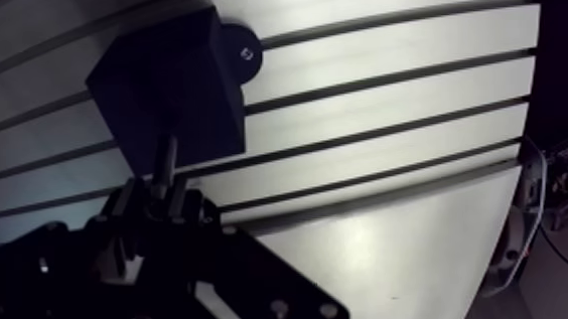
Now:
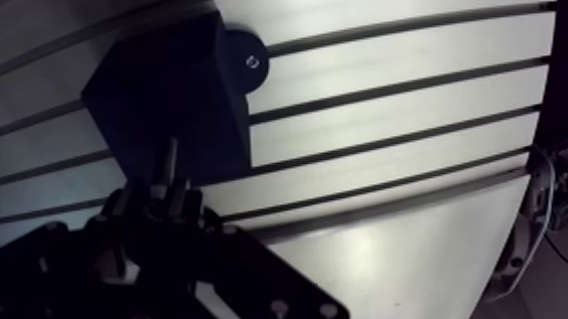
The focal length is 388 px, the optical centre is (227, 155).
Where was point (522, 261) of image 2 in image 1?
[517, 253]
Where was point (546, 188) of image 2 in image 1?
[538, 179]
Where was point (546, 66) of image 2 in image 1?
[532, 58]
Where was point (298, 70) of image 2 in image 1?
[290, 63]
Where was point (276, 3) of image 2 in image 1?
out of view
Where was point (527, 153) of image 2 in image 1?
[518, 144]
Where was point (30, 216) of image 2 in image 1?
[35, 208]
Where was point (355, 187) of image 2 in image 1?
[348, 177]
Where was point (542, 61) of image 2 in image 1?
[528, 53]
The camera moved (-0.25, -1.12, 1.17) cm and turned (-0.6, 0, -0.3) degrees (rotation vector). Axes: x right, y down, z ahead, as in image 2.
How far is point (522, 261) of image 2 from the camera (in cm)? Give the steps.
Same point in image 1: (517, 253)
Lens distortion: too large to triangulate
Depth ~ 37.6 cm
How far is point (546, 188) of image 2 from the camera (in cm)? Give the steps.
Same point in image 1: (538, 179)
Lens distortion: too large to triangulate
Depth ~ 31.4 cm
